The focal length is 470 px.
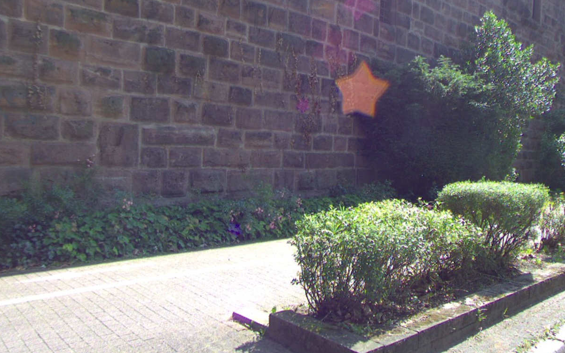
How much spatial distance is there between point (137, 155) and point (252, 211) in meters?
2.08

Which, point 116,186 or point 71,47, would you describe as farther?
point 116,186

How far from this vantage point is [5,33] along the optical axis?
611 centimetres

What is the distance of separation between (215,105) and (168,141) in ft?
3.77

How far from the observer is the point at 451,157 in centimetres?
1119

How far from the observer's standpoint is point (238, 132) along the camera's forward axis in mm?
8838

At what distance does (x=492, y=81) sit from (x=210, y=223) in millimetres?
7704

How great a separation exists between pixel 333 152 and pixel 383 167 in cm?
201

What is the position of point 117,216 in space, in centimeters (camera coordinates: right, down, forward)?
(-219, 51, 615)

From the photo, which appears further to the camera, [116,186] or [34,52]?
[116,186]

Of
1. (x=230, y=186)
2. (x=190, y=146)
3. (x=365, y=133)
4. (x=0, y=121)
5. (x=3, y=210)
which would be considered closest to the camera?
(x=3, y=210)

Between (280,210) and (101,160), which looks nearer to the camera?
(101,160)

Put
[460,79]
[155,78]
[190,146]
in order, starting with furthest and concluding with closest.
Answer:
[460,79] → [190,146] → [155,78]

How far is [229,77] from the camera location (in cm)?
863

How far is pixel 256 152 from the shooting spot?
920 centimetres

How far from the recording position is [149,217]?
6.45 m

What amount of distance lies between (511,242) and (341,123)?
4622 millimetres

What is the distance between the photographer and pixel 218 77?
8470 mm

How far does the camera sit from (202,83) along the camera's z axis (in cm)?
824

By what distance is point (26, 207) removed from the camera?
6.00 m

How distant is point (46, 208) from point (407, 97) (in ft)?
26.6

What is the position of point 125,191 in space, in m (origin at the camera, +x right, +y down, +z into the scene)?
(-2.51, 0.22, 7.38)

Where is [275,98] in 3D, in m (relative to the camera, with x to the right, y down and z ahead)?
(-0.15, -1.52, 9.45)
